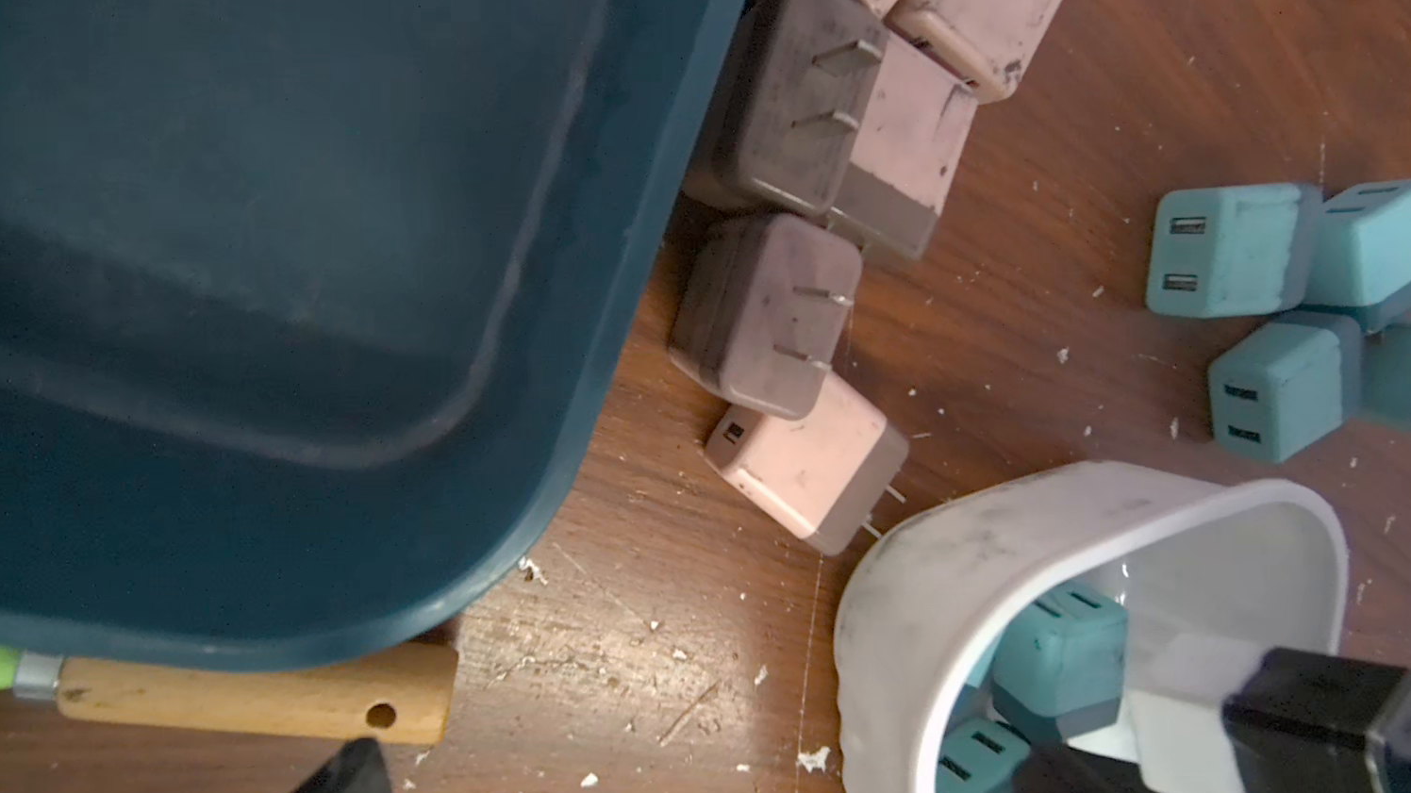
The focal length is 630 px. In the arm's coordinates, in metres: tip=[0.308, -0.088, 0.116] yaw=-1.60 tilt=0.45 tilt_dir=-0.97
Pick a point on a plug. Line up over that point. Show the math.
Plug: pixel (771, 292)
Where the gripper would land: (571, 488)
Gap right in the image ≈ 0.038 m
Gap up in the image ≈ 0.056 m
Image right, in the arm's axes = (cos(yaw), sin(yaw)) = (cos(-1.60), sin(-1.60)) = (-0.029, -1.000)
Image up, in the arm's axes = (-sin(yaw), cos(yaw)) = (1.000, -0.029)
Move = gap right × image right + gap up × image up = 0.038 × (-0.029, -1.000) + 0.056 × (1.000, -0.029) = (0.055, -0.040) m
Target = tip + move = (0.308, -0.088) + (0.055, -0.040) = (0.363, -0.128) m
Length of the move = √(0.055² + (-0.040)²) = 0.068 m
Lined up before the move (within 0.02 m)? 0.068 ≥ 0.02, so no
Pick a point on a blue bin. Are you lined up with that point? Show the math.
Blue bin: pixel (255, 69)
Where the gripper would land: (571, 488)
Gap right in the image ≈ -0.065 m
Gap up in the image ≈ 0.101 m
Image right, in the arm's axes = (cos(yaw), sin(yaw)) = (cos(-1.60), sin(-1.60)) = (-0.029, -1.000)
Image up, in the arm's axes = (-sin(yaw), cos(yaw)) = (1.000, -0.029)
Move = gap right × image right + gap up × image up = -0.065 × (-0.029, -1.000) + 0.101 × (1.000, -0.029) = (0.103, 0.062) m
Target = tip + move = (0.308, -0.088) + (0.103, 0.062) = (0.411, -0.026) m
Length of the move = √(0.103² + 0.062²) = 0.120 m
Lined up (within 0.02 m)? 0.120 ≥ 0.02, so no
